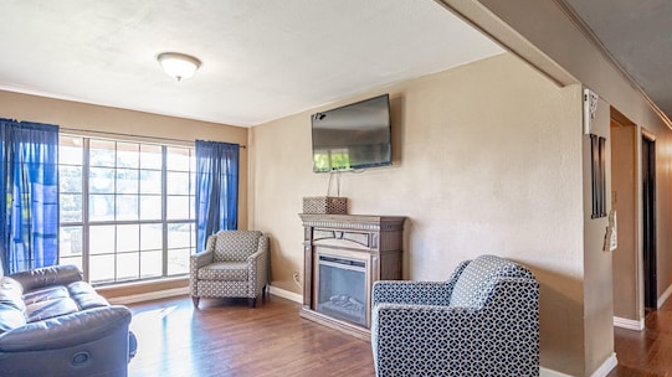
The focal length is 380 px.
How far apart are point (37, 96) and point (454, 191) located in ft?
14.4

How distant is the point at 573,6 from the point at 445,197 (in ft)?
5.21

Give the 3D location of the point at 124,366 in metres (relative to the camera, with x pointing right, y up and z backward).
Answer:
(-1.25, -1.05, -2.19)

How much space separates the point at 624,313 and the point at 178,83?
4.98 m

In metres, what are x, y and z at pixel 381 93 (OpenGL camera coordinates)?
(0.46, 0.95, -3.87)

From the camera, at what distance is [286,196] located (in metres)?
5.07

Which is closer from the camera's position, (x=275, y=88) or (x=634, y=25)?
(x=634, y=25)

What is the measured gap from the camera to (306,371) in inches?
110

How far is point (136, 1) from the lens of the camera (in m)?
2.18

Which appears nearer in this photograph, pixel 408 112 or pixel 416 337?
pixel 416 337

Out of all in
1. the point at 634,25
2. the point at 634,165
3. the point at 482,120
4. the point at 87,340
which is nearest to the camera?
the point at 87,340

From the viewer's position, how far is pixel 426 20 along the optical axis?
2468mm

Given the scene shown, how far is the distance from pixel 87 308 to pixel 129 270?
85.0 inches

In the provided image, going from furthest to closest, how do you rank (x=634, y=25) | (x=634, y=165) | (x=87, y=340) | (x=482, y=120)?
(x=634, y=165) → (x=482, y=120) → (x=634, y=25) → (x=87, y=340)

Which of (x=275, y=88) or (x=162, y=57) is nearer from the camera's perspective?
(x=162, y=57)

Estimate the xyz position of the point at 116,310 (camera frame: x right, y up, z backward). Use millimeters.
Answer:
(-1308, -727, -2203)

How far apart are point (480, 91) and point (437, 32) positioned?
2.26ft

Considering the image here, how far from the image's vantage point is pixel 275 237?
206 inches

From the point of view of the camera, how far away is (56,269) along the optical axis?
353 centimetres

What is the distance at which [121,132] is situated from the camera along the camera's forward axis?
15.0ft

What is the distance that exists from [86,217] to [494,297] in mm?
4436

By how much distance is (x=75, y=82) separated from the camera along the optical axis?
363 centimetres

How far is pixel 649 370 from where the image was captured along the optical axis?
114 inches
